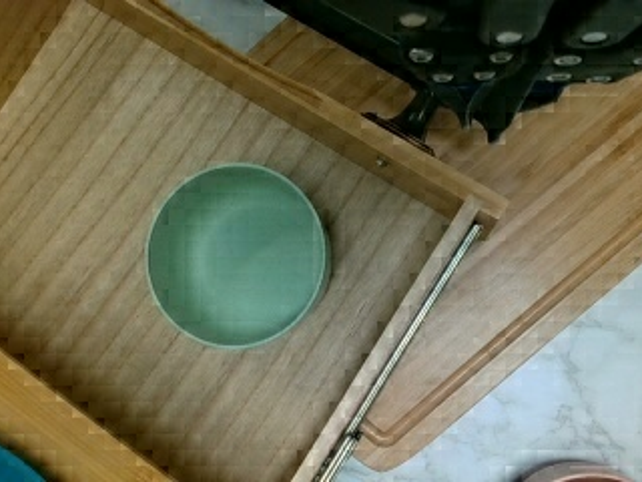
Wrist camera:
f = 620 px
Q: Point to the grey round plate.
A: I don't see a grey round plate.
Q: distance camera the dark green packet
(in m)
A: I can't answer that: there isn't a dark green packet in the photo.
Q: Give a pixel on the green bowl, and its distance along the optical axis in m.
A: [237, 258], 0.425 metres
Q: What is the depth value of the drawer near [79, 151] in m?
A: The depth is 0.462 metres.
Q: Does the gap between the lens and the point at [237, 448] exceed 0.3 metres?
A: yes
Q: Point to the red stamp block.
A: I can't find the red stamp block in this picture.
